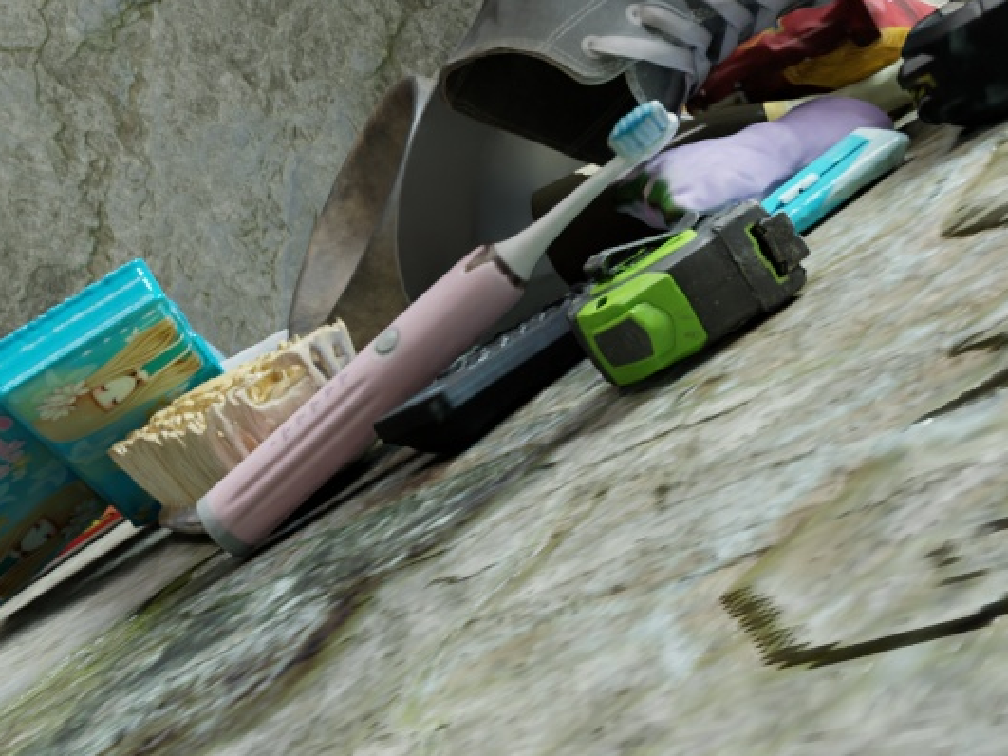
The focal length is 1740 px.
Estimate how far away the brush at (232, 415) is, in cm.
76.9
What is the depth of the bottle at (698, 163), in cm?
70.4
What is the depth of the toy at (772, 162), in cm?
63.3
